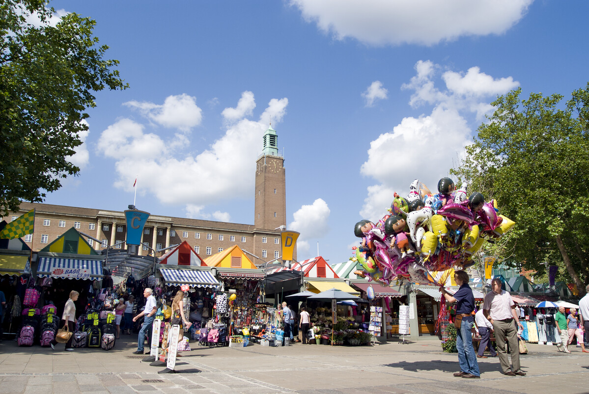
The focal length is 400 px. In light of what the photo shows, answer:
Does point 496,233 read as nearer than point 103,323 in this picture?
Yes

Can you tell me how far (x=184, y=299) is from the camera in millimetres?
15555

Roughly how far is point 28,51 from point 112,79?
3.11 meters

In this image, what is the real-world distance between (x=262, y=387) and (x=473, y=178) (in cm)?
2302

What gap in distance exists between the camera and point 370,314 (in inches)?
786

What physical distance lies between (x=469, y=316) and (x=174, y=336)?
5.48 meters

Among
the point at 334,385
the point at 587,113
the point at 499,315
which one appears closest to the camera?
the point at 334,385

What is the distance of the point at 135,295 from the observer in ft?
65.1

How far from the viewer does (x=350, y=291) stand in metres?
20.8

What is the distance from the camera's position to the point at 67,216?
205 ft

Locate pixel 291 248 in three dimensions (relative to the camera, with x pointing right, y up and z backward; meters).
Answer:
(-0.17, -2.55, -19.48)

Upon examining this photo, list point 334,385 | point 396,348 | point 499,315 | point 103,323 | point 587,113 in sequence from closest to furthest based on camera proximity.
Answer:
point 334,385, point 499,315, point 103,323, point 396,348, point 587,113

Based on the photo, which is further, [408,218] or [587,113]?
[587,113]

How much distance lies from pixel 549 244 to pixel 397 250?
25109mm

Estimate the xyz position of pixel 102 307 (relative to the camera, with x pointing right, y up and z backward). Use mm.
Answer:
(-7026, -4062, -14523)

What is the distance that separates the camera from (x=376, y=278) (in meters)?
8.58

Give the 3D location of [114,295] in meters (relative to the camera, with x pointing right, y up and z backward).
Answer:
(-7.58, -4.16, -16.64)

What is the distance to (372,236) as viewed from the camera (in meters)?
8.10

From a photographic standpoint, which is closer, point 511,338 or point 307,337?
point 511,338

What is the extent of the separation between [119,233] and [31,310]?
57937 mm

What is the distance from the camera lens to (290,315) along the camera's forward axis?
16234 millimetres

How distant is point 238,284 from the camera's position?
1884cm

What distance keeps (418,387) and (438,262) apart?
8.33 ft
